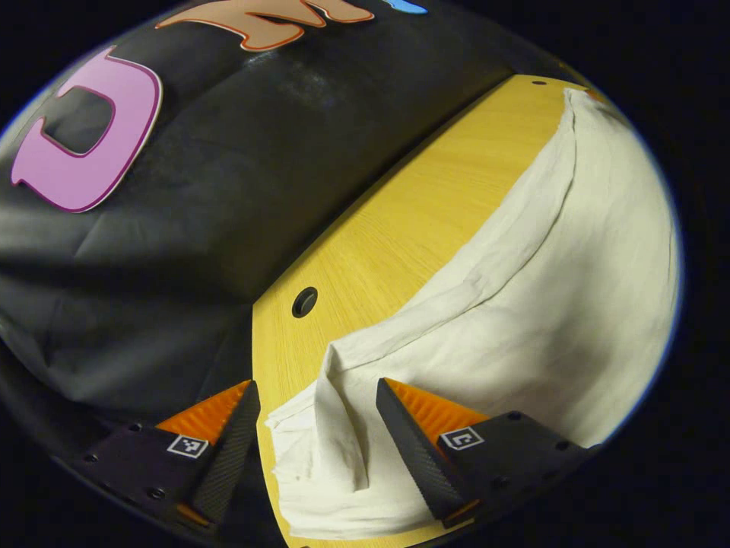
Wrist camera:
**The wooden table seen at <407, 221> vs the surface at <274, 424>, which is nearer the lens? Tell me briefly.**
The surface at <274, 424>.

**The surface at <197, 199> vs the surface at <411, 301>, which is nearer the lens? Tell me briefly.**
The surface at <411, 301>.

**The surface at <307, 113> vs the surface at <138, 175>, which is nearer the lens? Tell me briefly.**
The surface at <138, 175>.

**What's the depth of the surface at <198, 151> in this frame? Tell me briefly.**
Close to 22.3 centimetres.

**Depth of the surface at <405, 263> from the viewer? Tell me briefly.**
Approximately 26.6 centimetres.

**Estimate how far the surface at <307, 113> lies from the surface at <198, 151> in the physical scene. Tell me briefly.**
About 16.6 centimetres.

